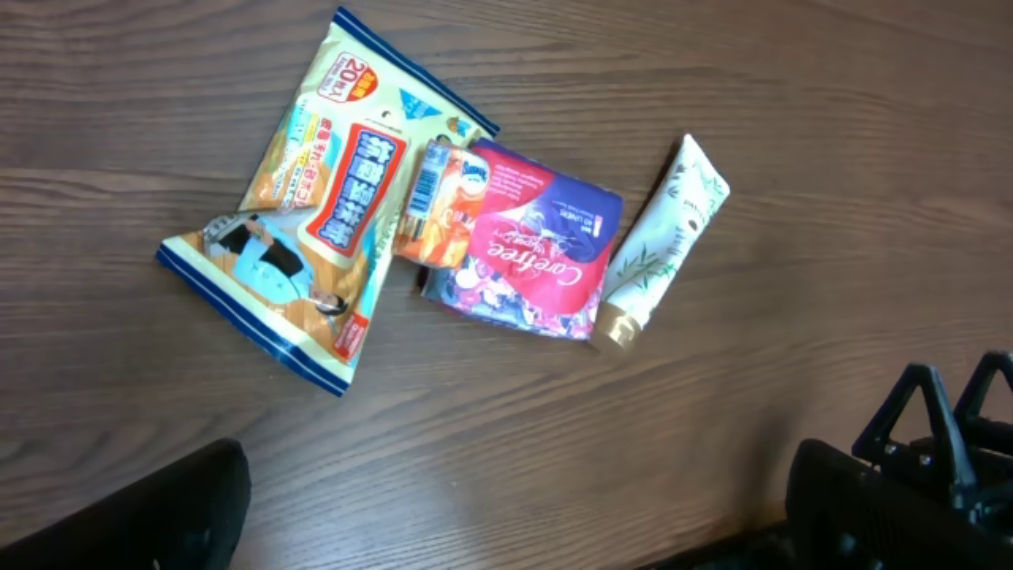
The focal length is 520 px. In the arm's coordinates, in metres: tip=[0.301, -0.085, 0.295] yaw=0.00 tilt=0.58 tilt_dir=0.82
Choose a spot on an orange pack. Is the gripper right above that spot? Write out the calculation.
Orange pack: at (436, 208)
Where the gripper would land: (342, 323)
Gap right in the picture ≈ 0.050 m
Gap up in the picture ≈ 0.071 m
Picture right, in the arm's axes = (cos(yaw), sin(yaw)) = (cos(0.00), sin(0.00)) = (1.000, 0.000)
Picture up, in the arm's axes = (-sin(yaw), cos(yaw)) = (0.000, 1.000)
Move = gap right · picture right + gap up · picture up = 0.050 · (1.000, 0.000) + 0.071 · (0.000, 1.000) = (0.050, 0.071) m
Target = tip + move = (0.301, -0.085) + (0.050, 0.071) = (0.351, -0.014) m
Distance to move = √(0.050² + 0.071²) = 0.087 m
Lined up (within 0.02 m)? 0.087 ≥ 0.02, so no
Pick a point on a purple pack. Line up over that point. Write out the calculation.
Purple pack: at (531, 255)
Where the gripper would land: (342, 323)
Gap right in the picture ≈ 0.129 m
Gap up in the picture ≈ 0.044 m
Picture right, in the arm's axes = (cos(yaw), sin(yaw)) = (cos(0.00), sin(0.00)) = (1.000, 0.000)
Picture up, in the arm's axes = (-sin(yaw), cos(yaw)) = (0.000, 1.000)
Move = gap right · picture right + gap up · picture up = 0.129 · (1.000, 0.000) + 0.044 · (0.000, 1.000) = (0.129, 0.044) m
Target = tip + move = (0.301, -0.085) + (0.129, 0.044) = (0.430, -0.041) m
Distance to move = √(0.129² + 0.044²) = 0.136 m
Lined up already (within 0.02 m)? 0.136 ≥ 0.02, so no
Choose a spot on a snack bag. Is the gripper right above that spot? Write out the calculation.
Snack bag: at (309, 224)
Where the gripper would land: (342, 323)
Gap right in the picture ≈ -0.018 m
Gap up in the picture ≈ 0.063 m
Picture right, in the arm's axes = (cos(yaw), sin(yaw)) = (cos(0.00), sin(0.00)) = (1.000, 0.000)
Picture up, in the arm's axes = (-sin(yaw), cos(yaw)) = (0.000, 1.000)
Move = gap right · picture right + gap up · picture up = -0.018 · (1.000, 0.000) + 0.063 · (0.000, 1.000) = (-0.018, 0.063) m
Target = tip + move = (0.301, -0.085) + (-0.018, 0.063) = (0.283, -0.022) m
Distance to move = √((-0.018)² + 0.063²) = 0.066 m
Lined up (within 0.02 m)? 0.066 ≥ 0.02, so no
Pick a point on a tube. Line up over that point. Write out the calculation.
Tube: at (657, 244)
Where the gripper would land: (342, 323)
Gap right in the picture ≈ 0.262 m
Gap up in the picture ≈ 0.057 m
Picture right, in the arm's axes = (cos(yaw), sin(yaw)) = (cos(0.00), sin(0.00)) = (1.000, 0.000)
Picture up, in the arm's axes = (-sin(yaw), cos(yaw)) = (0.000, 1.000)
Move = gap right · picture right + gap up · picture up = 0.262 · (1.000, 0.000) + 0.057 · (0.000, 1.000) = (0.262, 0.057) m
Target = tip + move = (0.301, -0.085) + (0.262, 0.057) = (0.563, -0.028) m
Distance to move = √(0.262² + 0.057²) = 0.268 m
Lined up already (within 0.02 m)? 0.268 ≥ 0.02, so no
